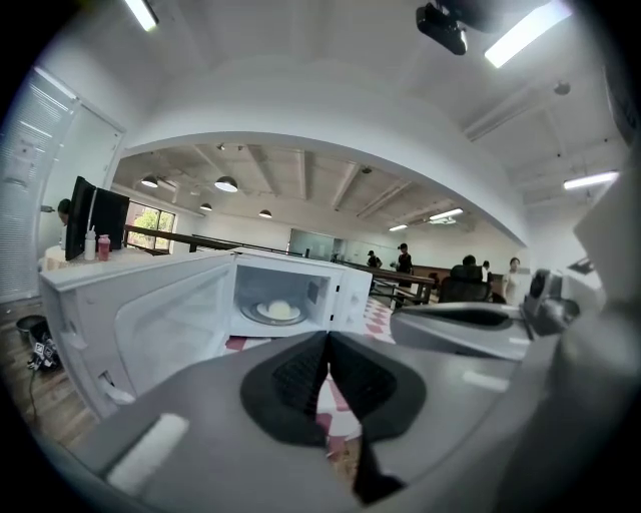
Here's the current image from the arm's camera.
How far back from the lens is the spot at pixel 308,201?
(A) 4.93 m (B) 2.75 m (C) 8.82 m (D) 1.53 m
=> (A)
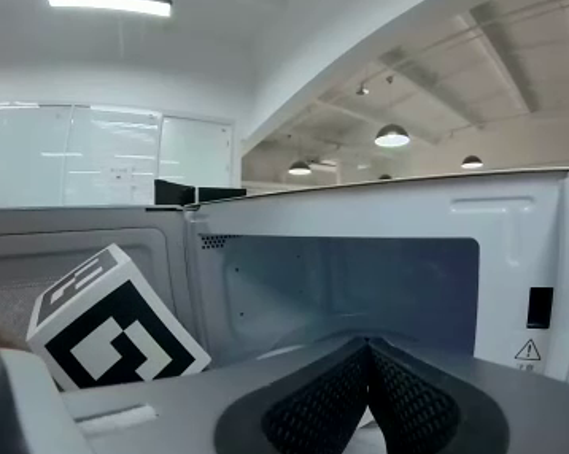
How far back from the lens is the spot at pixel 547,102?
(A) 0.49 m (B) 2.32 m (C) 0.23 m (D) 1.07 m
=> (B)
